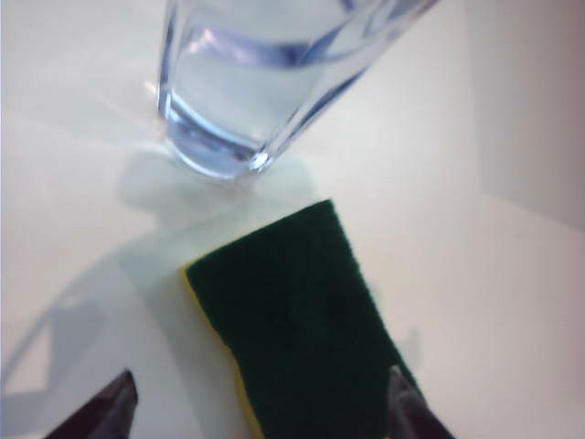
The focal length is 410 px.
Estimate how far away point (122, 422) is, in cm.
8.9
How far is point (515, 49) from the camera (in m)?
0.277
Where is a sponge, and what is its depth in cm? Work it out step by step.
Location: (297, 324)
Edges: (239, 371), (376, 308)
Apparent span = sqrt((376 - 239)**2 + (371 - 308)**2) = 151 px
True span ~ 6.4 cm
Distance = focal length * true span / apparent span = 410 * 6.4 / 151 = 17.4 cm
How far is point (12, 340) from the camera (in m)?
0.156
